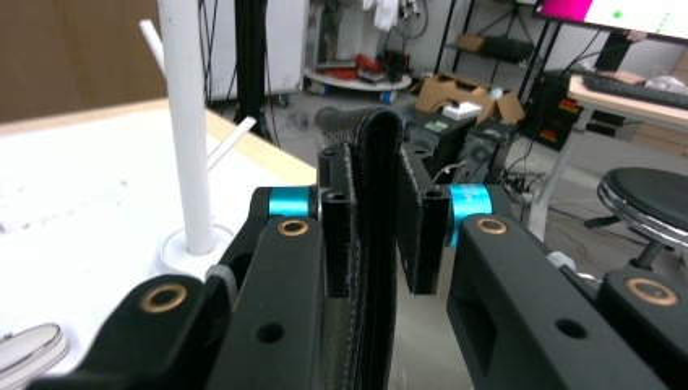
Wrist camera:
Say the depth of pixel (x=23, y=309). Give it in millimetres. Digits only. 223
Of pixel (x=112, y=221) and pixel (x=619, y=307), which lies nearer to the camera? pixel (x=619, y=307)
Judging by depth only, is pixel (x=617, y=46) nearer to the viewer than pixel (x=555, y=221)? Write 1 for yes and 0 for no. 1
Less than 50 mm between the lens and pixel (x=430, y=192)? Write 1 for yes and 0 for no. 0
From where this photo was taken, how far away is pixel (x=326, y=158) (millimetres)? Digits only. 106
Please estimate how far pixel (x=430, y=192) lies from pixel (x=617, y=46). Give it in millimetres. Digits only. 1544
